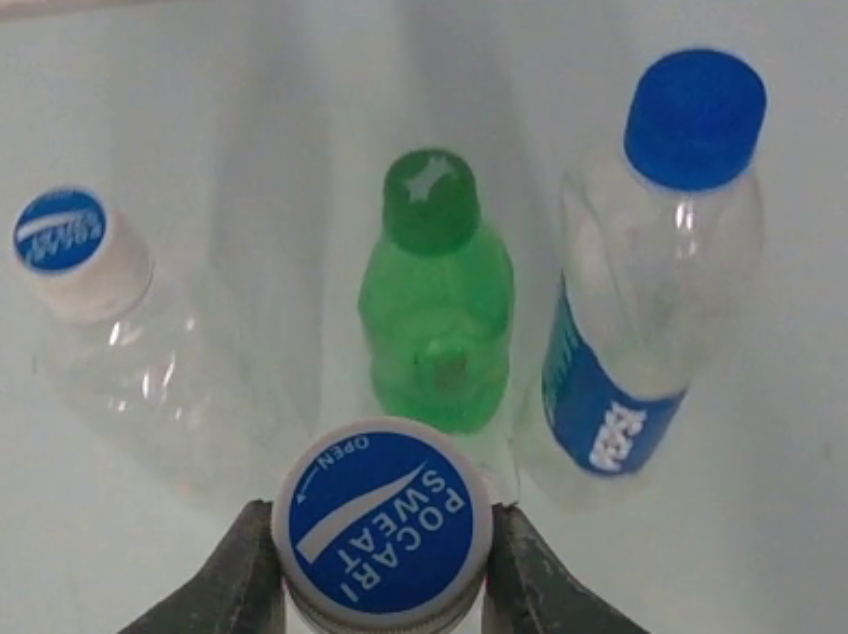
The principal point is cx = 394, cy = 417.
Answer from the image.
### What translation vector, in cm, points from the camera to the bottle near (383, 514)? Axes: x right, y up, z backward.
(-0.2, -1.3, -12.3)

